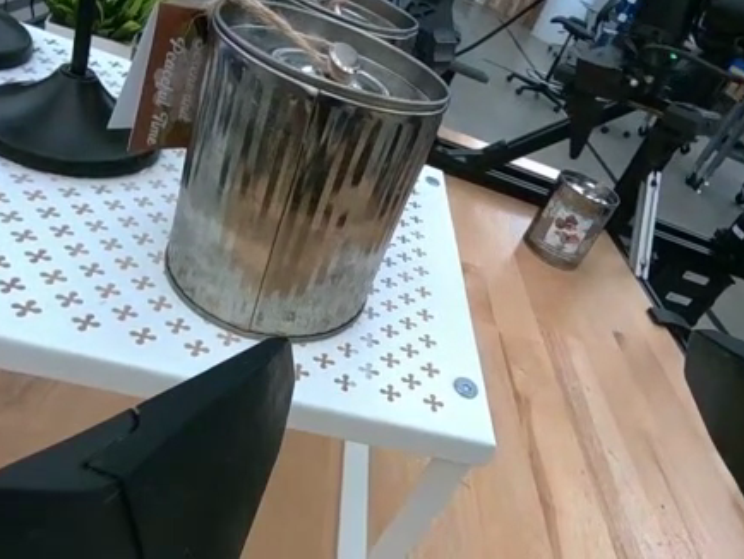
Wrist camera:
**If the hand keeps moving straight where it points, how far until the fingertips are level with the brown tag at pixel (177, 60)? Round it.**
3 inches

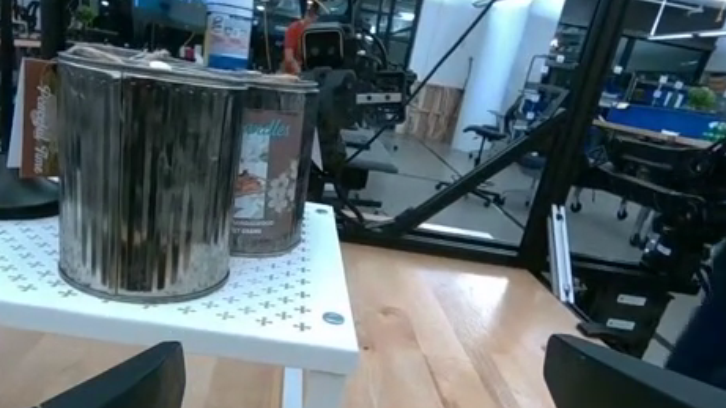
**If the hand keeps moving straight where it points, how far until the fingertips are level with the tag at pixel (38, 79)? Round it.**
5 inches

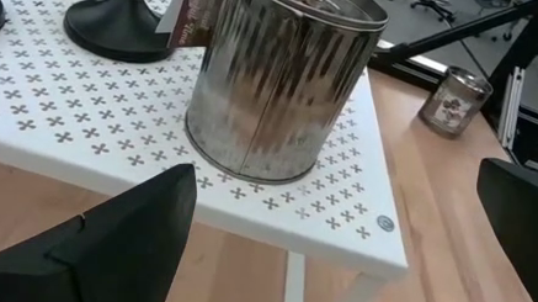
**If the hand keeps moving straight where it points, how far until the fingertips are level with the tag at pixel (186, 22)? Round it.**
4 inches

